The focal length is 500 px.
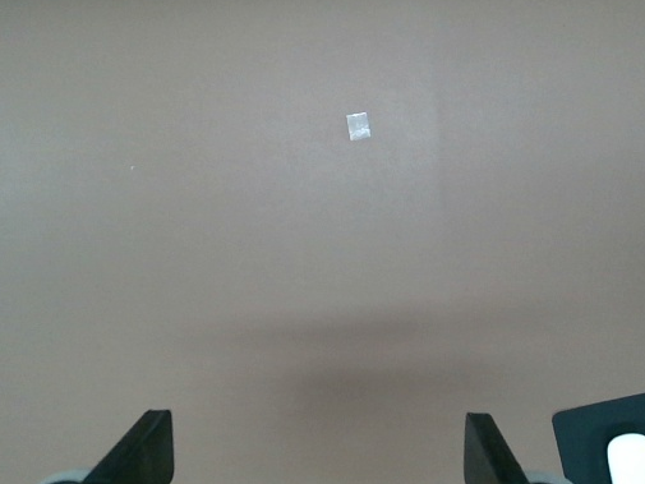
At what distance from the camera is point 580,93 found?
21.15 inches

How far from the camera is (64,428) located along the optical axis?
64.8 cm

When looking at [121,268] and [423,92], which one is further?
[121,268]

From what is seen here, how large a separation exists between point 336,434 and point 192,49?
493mm

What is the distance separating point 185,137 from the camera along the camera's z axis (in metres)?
0.598

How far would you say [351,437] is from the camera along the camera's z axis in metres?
0.602

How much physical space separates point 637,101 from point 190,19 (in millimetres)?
521

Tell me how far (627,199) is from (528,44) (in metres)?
0.210

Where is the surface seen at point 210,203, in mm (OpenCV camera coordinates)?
(-134, -46, 601)

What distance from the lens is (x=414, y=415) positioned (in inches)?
23.21

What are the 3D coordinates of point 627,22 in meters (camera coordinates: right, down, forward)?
(0.339, -0.245, 0.524)

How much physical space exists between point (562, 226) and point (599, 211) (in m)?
0.045

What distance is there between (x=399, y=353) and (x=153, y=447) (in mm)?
472

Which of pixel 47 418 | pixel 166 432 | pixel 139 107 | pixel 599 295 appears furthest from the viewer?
pixel 47 418

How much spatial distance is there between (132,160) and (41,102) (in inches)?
5.25

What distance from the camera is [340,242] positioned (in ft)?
1.919

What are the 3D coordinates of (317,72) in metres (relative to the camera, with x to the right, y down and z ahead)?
(-0.005, -0.197, 0.572)

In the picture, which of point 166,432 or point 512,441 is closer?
point 166,432

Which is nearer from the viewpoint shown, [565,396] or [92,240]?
[565,396]

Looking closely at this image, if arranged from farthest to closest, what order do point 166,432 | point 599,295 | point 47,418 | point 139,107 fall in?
point 47,418
point 139,107
point 599,295
point 166,432

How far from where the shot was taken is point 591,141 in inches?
21.25

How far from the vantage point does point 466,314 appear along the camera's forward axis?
573 millimetres

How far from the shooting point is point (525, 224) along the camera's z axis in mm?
557
